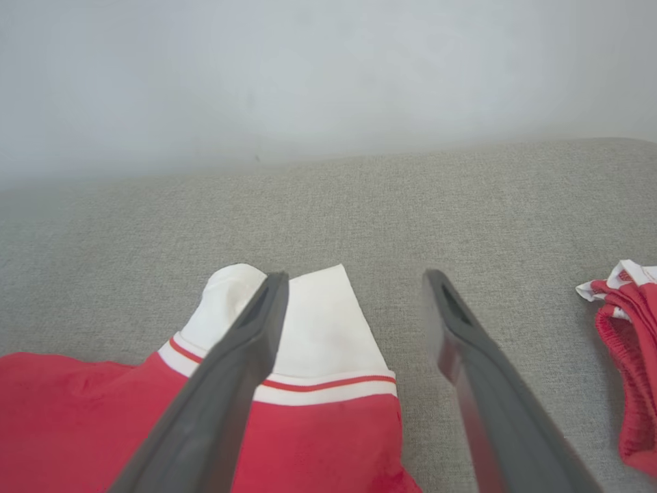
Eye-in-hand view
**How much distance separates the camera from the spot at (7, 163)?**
It's 57.1 centimeters away.

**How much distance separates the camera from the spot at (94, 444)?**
It's 20.5 centimeters away.

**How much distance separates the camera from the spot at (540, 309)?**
It's 20.7 centimeters away.

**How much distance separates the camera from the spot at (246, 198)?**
It's 33.9 centimeters away.

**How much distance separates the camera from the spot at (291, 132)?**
It's 49.4 centimeters away.

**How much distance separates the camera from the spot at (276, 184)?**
It's 34.9 centimeters away.

